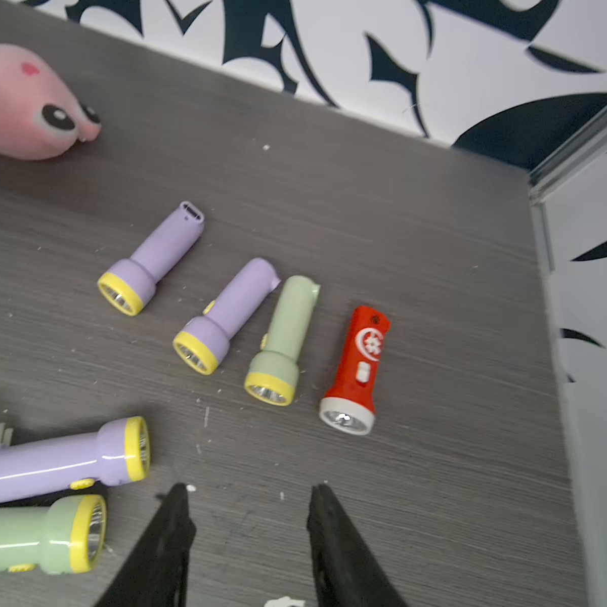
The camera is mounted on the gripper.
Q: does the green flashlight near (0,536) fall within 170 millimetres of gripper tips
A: No
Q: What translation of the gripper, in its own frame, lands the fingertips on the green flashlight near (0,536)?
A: Left by 177 millimetres; down by 147 millimetres; forward by 78 millimetres
